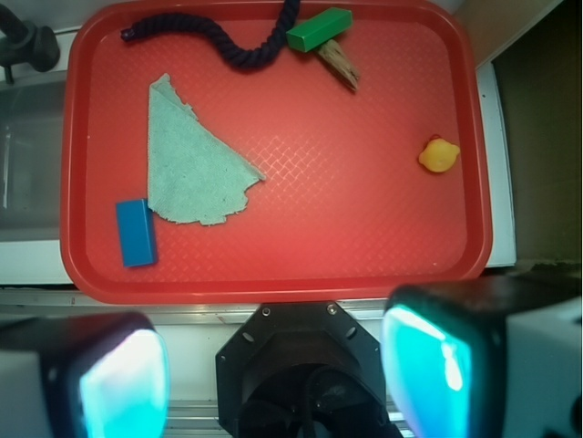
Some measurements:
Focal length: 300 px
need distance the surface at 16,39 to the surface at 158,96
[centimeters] 15.2
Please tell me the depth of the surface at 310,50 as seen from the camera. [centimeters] 29.7
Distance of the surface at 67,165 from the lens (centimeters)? 27.2
